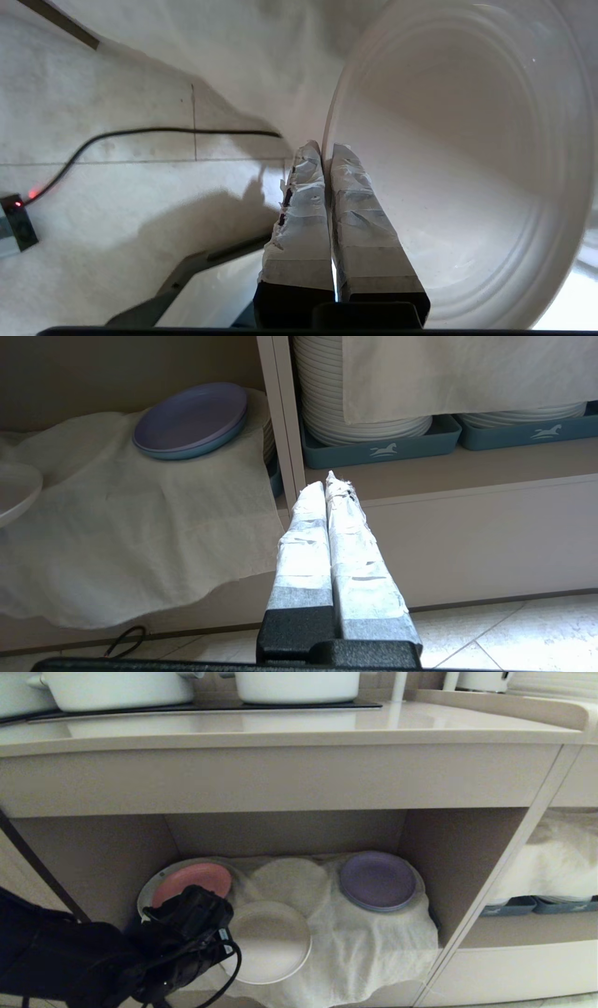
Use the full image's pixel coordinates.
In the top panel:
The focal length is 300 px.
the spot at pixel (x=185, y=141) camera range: 61.2 cm
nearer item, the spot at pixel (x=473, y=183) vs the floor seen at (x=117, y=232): The spot at pixel (x=473, y=183)
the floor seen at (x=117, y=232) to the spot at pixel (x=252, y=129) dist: 34.0 cm
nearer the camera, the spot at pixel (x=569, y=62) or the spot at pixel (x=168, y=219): The spot at pixel (x=569, y=62)
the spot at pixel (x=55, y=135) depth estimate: 55.8 cm
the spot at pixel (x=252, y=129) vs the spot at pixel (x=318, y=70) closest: The spot at pixel (x=318, y=70)
